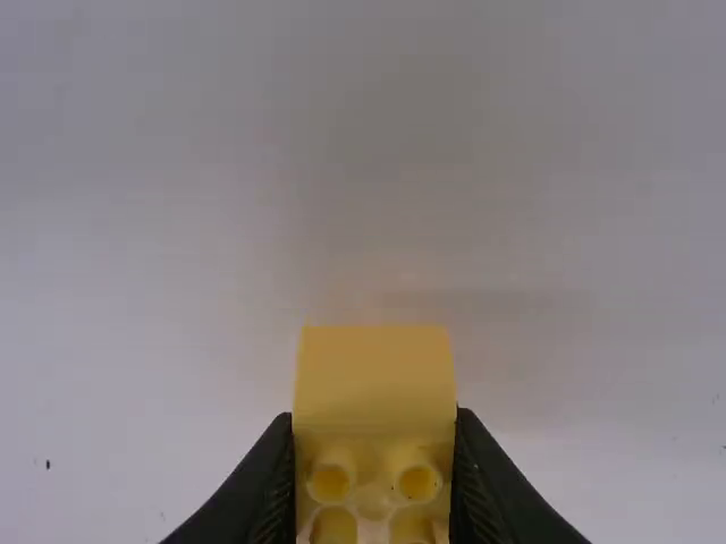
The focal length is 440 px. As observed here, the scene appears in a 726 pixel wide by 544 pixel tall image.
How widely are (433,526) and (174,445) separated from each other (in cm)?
9.1

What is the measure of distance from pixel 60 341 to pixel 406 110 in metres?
0.112

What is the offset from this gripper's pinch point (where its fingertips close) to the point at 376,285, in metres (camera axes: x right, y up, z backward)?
(0.000, 0.032, -0.019)

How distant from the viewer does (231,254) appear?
0.111 metres

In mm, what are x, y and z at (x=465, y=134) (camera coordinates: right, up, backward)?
(21, 31, -98)

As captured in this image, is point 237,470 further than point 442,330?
No

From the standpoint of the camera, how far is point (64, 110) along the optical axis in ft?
0.317

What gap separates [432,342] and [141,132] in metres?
0.081

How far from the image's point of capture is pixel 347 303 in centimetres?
11.6

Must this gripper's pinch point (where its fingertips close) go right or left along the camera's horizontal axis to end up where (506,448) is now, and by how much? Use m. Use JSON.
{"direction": "right", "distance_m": 0.041}

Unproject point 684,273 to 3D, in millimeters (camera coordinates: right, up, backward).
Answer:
(79, 1, -111)

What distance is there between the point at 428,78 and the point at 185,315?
0.085 metres

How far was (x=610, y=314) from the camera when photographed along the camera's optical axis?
0.116m

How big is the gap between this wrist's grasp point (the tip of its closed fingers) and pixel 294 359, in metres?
0.038

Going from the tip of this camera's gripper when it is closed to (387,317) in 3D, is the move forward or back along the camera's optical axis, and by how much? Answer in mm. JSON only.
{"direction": "forward", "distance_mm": 23}

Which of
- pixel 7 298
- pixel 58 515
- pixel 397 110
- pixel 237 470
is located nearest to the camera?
pixel 237 470

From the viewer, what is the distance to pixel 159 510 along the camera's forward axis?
151mm

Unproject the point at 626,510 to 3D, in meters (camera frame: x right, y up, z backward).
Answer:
(0.086, -0.079, -0.148)

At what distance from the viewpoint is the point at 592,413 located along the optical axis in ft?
0.428

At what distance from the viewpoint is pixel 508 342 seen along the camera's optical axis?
0.120 meters

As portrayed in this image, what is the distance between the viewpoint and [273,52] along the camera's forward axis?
92 millimetres

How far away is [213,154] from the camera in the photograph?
3.95 inches

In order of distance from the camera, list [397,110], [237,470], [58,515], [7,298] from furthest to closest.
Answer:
[58,515], [7,298], [397,110], [237,470]

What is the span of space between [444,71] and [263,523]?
0.295 ft

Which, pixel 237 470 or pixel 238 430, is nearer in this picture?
pixel 237 470

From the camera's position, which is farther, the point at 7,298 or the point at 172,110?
the point at 7,298

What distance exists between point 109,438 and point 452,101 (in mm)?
139
